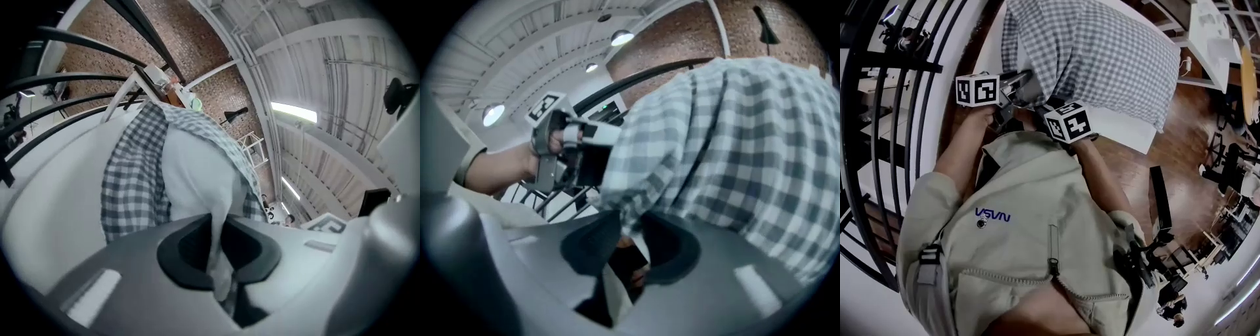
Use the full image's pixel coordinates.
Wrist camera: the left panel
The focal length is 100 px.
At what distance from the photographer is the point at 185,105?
0.609 metres

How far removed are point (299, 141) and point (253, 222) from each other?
3.534 m

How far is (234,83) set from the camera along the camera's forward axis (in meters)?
2.260

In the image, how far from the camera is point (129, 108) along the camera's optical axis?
106.4 cm

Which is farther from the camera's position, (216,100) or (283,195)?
(283,195)

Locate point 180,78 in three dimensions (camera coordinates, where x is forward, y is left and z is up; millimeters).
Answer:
(1573, 648, 1778)

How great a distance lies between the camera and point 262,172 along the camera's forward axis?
4.516 meters

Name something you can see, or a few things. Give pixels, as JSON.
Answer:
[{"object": "pillow", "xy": [196, 177]}]

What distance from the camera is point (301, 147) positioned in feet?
6.893

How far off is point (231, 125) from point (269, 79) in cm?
175.1

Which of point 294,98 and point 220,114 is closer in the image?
point 294,98

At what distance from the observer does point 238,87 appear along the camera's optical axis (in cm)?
233.8

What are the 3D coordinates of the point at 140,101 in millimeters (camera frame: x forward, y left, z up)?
(1261, 1189, 1047)

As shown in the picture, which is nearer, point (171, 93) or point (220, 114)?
point (171, 93)

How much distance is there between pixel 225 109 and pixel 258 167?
115.92 inches

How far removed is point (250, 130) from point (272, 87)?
1.505 m

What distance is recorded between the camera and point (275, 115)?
2.593m

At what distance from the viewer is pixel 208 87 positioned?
223.3cm
